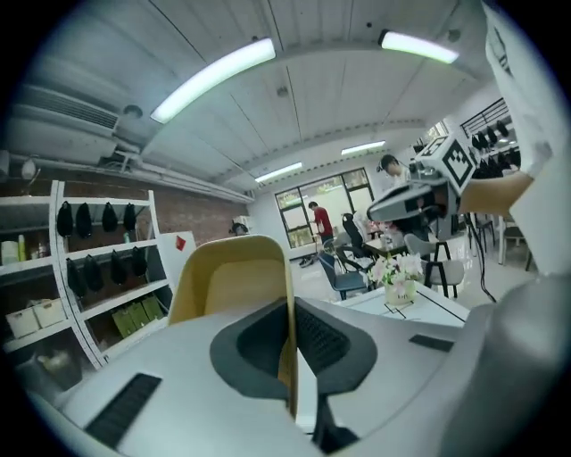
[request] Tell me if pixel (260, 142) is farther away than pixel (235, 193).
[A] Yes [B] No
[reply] B
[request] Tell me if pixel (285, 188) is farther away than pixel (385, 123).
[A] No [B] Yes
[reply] B
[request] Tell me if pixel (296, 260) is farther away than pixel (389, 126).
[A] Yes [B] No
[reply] A
